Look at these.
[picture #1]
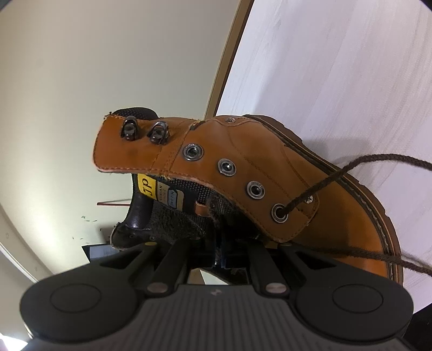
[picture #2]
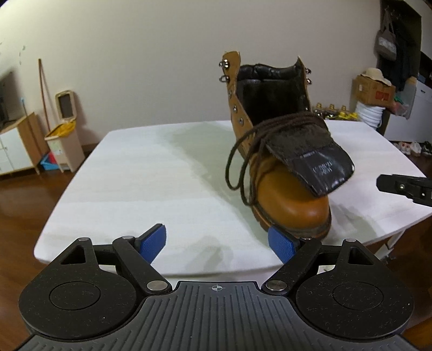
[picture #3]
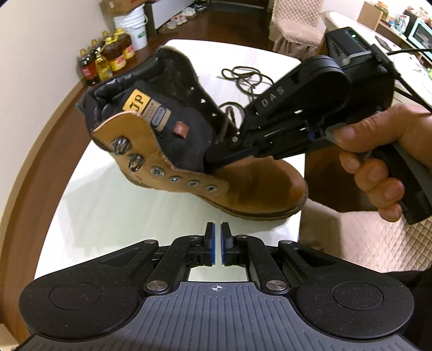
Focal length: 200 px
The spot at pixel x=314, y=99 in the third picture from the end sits 21.1 cm from the camera.
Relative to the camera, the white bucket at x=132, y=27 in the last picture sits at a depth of 132.9 cm.
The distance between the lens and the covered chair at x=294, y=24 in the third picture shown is 119.8 cm.
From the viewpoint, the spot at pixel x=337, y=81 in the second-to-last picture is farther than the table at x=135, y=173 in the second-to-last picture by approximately 107.7 cm.
